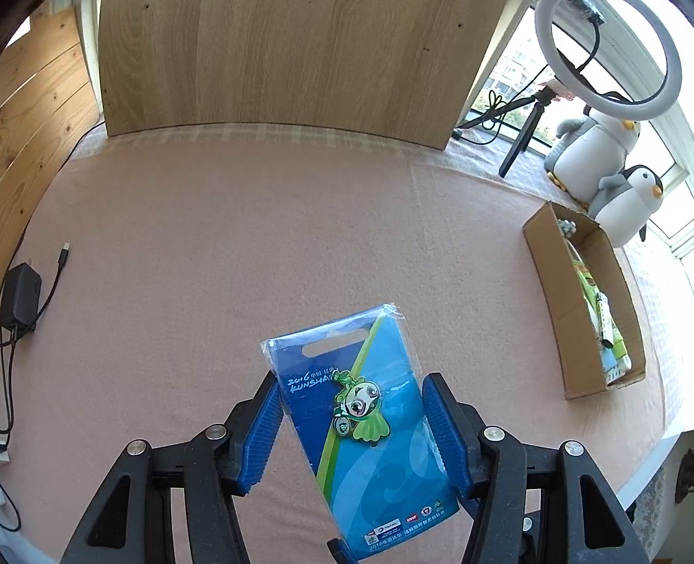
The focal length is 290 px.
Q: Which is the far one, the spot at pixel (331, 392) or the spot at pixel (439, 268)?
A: spot at pixel (439, 268)
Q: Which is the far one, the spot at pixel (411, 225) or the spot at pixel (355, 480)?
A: spot at pixel (411, 225)
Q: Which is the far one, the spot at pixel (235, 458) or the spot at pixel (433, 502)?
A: spot at pixel (433, 502)
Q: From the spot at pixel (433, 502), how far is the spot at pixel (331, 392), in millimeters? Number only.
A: 68
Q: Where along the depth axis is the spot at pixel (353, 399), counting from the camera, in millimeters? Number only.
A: 108
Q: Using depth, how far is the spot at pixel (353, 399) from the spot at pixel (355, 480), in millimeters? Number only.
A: 35
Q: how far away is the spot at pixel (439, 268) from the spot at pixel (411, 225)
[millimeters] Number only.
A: 62
